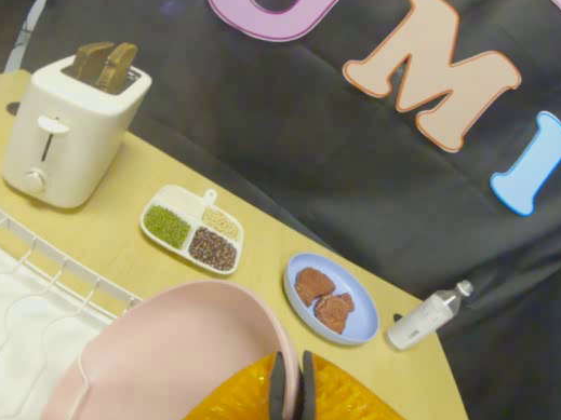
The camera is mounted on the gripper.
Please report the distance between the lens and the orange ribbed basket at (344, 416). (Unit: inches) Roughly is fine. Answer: 3
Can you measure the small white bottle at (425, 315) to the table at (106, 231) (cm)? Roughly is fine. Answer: 54
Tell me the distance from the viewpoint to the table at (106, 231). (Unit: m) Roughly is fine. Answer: 0.44
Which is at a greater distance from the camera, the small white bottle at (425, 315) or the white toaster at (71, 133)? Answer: small white bottle
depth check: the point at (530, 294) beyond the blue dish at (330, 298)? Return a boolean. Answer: true
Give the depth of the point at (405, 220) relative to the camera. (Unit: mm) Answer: 826
